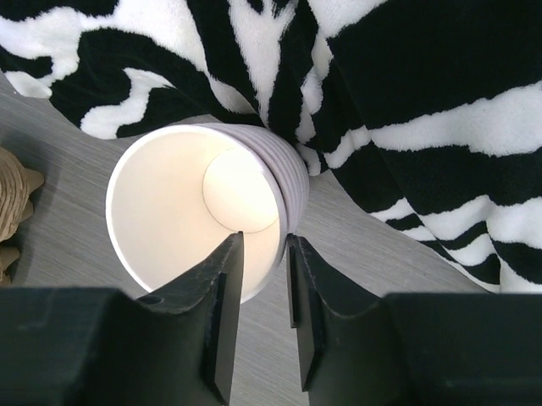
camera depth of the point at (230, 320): 0.103 meters
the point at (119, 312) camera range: 0.038 meters
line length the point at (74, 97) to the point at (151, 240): 0.220 meters
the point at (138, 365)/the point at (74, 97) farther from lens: The point at (74, 97)
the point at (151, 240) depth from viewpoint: 0.182 meters
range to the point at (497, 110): 0.132 meters
